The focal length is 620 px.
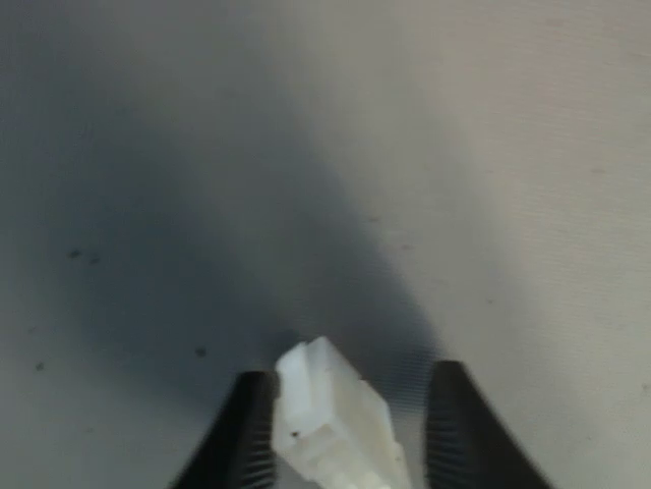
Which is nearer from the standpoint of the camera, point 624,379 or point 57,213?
point 57,213

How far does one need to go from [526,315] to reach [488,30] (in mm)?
53

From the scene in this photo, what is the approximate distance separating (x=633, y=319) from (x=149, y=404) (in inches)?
3.71

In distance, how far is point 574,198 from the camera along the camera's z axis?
0.354 ft

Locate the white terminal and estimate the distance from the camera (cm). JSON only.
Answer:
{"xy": [331, 422], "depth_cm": 10.0}

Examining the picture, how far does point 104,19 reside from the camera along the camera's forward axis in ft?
0.293

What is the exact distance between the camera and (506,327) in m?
0.118

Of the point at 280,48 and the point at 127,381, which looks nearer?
the point at 280,48

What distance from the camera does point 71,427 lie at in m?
0.119

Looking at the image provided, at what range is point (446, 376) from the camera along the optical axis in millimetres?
111

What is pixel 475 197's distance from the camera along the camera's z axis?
106mm

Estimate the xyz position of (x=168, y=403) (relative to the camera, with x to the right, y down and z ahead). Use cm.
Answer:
(-3.1, 3.0, 12.0)

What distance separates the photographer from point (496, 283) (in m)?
0.114

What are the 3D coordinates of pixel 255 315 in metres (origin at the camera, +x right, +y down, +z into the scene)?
(-0.013, 0.013, 0.113)

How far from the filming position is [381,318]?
4.54 inches

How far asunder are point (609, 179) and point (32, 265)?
99mm

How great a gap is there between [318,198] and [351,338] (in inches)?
1.15
